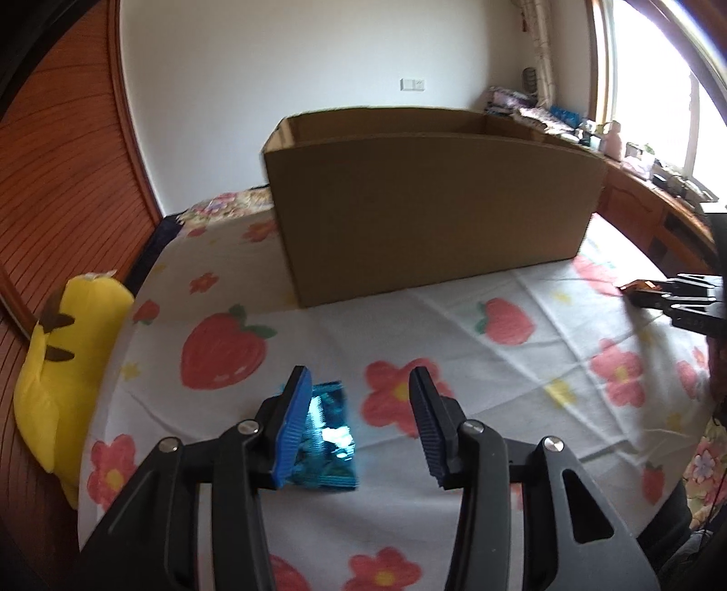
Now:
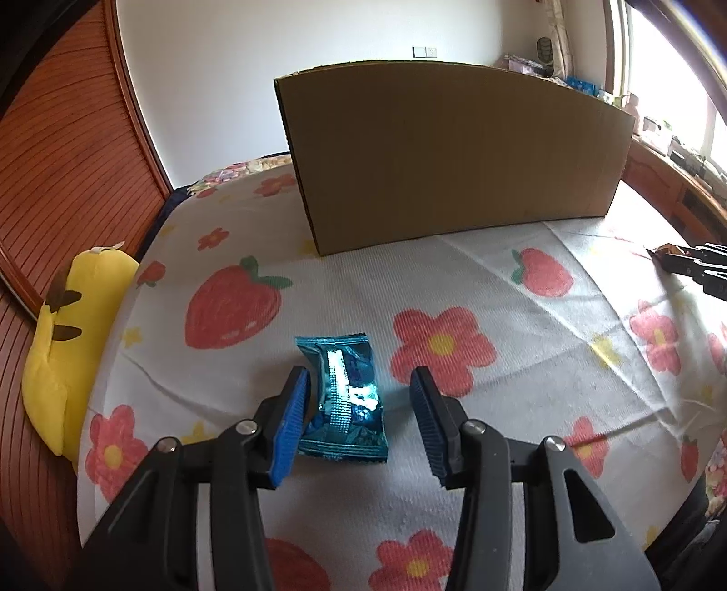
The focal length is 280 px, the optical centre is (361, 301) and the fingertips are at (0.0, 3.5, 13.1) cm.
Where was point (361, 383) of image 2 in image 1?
[335, 425]
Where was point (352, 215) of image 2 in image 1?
[329, 274]
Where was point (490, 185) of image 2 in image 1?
[456, 243]
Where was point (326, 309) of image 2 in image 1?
[306, 359]
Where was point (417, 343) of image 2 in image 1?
[384, 390]
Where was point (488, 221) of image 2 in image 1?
[457, 272]
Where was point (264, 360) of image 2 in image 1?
[252, 402]
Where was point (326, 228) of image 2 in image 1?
[306, 285]
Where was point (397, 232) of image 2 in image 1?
[371, 287]
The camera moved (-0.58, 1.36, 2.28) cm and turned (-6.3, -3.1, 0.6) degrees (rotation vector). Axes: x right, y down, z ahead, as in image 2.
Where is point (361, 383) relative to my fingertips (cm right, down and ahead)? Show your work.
In image 1: (335, 425)
Lens distortion: too large to triangulate
Estimated depth ≈ 11.7 cm
Right of the camera = (x - centre x) * depth / focal length = (361 - 361) * 11.7 / 280 = 0.0 cm
Down from the camera = (y - centre y) * depth / focal length = (383 - 301) * 11.7 / 280 = 3.4 cm
From the fingertips = (right, down, depth) - fingertips = (0.0, 3.4, 11.7) - (0.0, 3.5, 13.1) = (0.0, -0.1, -1.4) cm
If I closed now, would that point be between the fingertips? yes
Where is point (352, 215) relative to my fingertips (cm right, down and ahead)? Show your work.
In image 1: (329, 274)
Lens distortion: too large to triangulate
Estimated depth ≈ 17.2 cm
Right of the camera ≈ -0.6 cm
Down from the camera ≈ -5.5 cm
From the fingertips = (right, down, depth) - fingertips = (-0.6, -5.5, 17.2) - (0.0, 3.5, 13.1) = (-0.6, -9.0, 4.1) cm
If I closed now, would that point be between the fingertips? no
